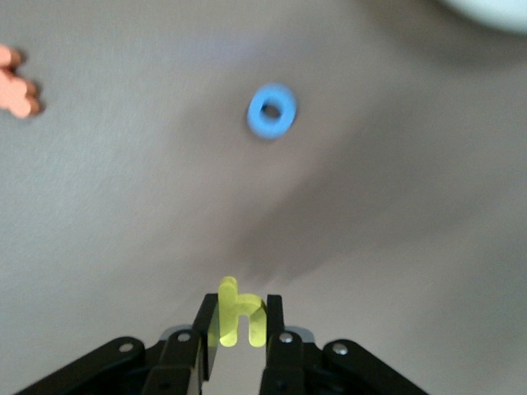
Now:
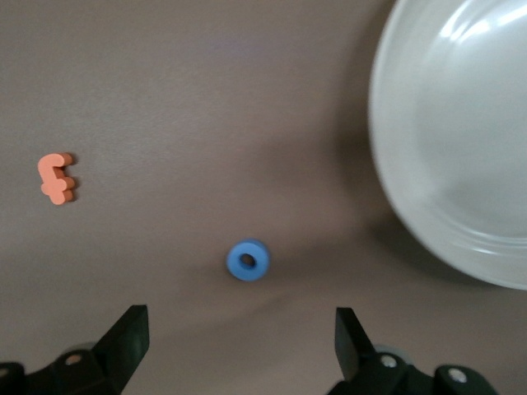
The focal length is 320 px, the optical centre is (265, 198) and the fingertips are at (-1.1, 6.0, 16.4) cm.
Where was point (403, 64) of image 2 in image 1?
out of view
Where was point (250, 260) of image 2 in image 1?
[274, 111]
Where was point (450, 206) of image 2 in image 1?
out of view
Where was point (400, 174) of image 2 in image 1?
out of view
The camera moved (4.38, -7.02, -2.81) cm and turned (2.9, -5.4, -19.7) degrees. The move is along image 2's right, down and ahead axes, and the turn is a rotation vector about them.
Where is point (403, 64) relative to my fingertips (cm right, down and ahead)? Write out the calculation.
Same point in image 1: out of view, so can't triangulate
Depth ≈ 16.0 cm
Right of the camera = (x - centre x) * depth / focal length = (403 - 265) * 16.0 / 320 = 6.9 cm
Down from the camera = (y - centre y) * depth / focal length = (64 - 198) * 16.0 / 320 = -6.7 cm
From the fingertips = (right, down, depth) - fingertips = (6.9, -6.7, 16.0) - (-1.1, 6.0, 16.4) = (8.0, -12.7, -0.4) cm
If I closed now, would that point be between the fingertips? no
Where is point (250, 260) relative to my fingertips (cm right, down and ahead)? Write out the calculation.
Same point in image 1: (274, 111)
Lens distortion: small
With the camera's turn undone = (274, 111) rotated by (-2.9, 5.4, 19.7) degrees = (330, 140)
Shift in y = 140 - 260 = -120 px
Pixels from centre = 140 - 198 = -58 px
Depth = (focal length * move down - pixels from centre * move ahead) / shift = (320 * (-7.02) - (-58) * (-2.81)) / (-120) = (-2246.4 - 162.98) / (-120) = -2409.38 / (-120) = 20.1 cm
Right of the camera = (x - centre x) * depth / focal length = (250 - 265) * 20.1 / 320 = -0.9 cm
Down from the camera = (y - centre y) * depth / focal length = (260 - 198) * 20.1 / 320 = 3.9 cm
From the fingertips = (right, down, depth) - fingertips = (-0.9, 3.9, 20.1) - (-1.1, 6.0, 16.4) = (0.2, -2.1, 3.7) cm
If I closed now, would that point be between the fingertips? no
